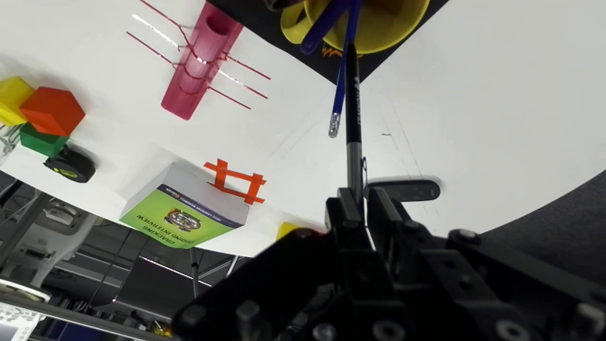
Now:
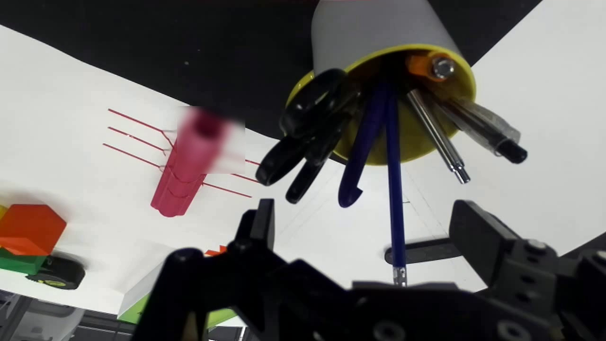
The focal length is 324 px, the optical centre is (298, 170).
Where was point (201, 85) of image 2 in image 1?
out of view
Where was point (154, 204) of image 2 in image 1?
[164, 103]
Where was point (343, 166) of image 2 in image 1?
[334, 87]
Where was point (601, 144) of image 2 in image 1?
[566, 95]
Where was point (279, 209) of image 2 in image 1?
[273, 126]
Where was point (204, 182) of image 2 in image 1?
[211, 86]
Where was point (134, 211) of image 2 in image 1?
[146, 110]
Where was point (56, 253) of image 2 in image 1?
[72, 145]
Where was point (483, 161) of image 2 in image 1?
[459, 98]
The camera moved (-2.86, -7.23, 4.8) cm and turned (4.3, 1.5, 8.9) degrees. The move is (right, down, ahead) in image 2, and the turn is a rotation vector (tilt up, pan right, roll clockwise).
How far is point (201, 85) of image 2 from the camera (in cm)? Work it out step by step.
Same point in image 1: out of view, so can't triangulate
Depth: about 27.5 cm
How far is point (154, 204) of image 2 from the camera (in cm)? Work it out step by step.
Same point in image 1: (164, 103)
Lens distortion: small
Corrected for the turn = (164, 103) rotated by (-4.3, -1.5, -8.9) degrees = (148, 149)
Shift in y = 149 - 204 = -55 px
Pixels from centre = 149 - 170 = -21 px
Depth = (focal length * move down - pixels from centre * move ahead) / shift = (324 * (-7.23) - (-21) * 4.8) / (-55) = (-2342.52 - (-100.8)) / (-55) = -2241.72 / (-55) = 40.8 cm
